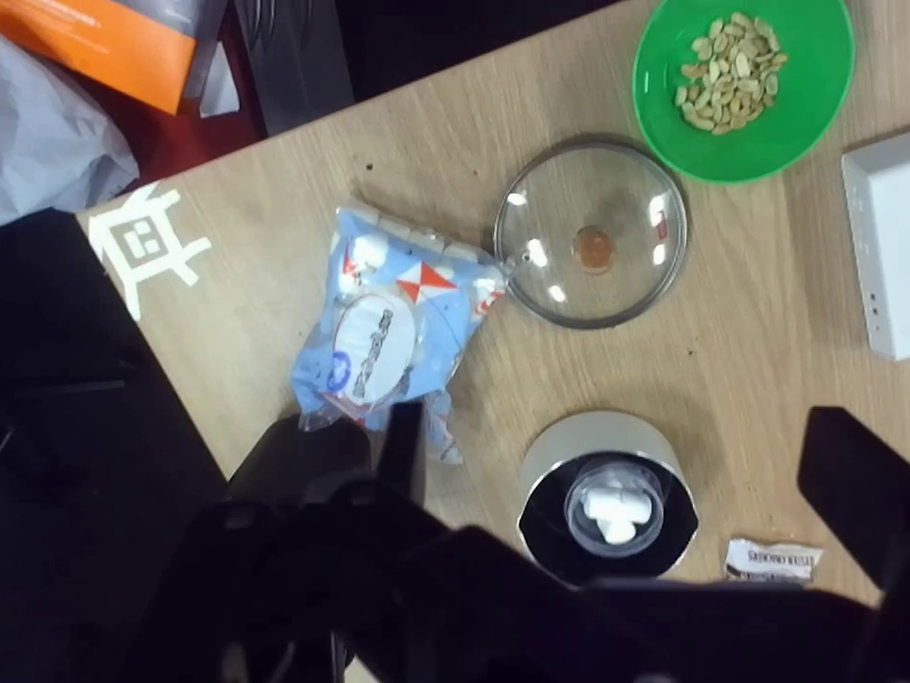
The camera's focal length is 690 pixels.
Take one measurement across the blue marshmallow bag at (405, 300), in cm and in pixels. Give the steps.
Physical size ~ 19.9 cm
Edges: (372, 429), (424, 229)
Apparent size = sqrt((424 - 372)**2 + (429 - 229)**2) = 207 px
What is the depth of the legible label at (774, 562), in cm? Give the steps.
Physical size ~ 9.8 cm
Edges: (726, 558), (814, 566)
Apparent size = sqrt((814 - 726)**2 + (566 - 558)**2) = 88 px
Depth = focal length * physical size / apparent size = 690 * 9.8 / 88 = 76.8 cm
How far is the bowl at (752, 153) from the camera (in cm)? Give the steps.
Physical size ~ 15.3 cm
Edges: (632, 92), (846, 92)
Apparent size = 846 - 632 = 214 px
Depth = focal length * physical size / apparent size = 690 * 15.3 / 214 = 49.3 cm
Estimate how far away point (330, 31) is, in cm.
117.2
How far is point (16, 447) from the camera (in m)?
1.58
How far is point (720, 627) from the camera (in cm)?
8.8
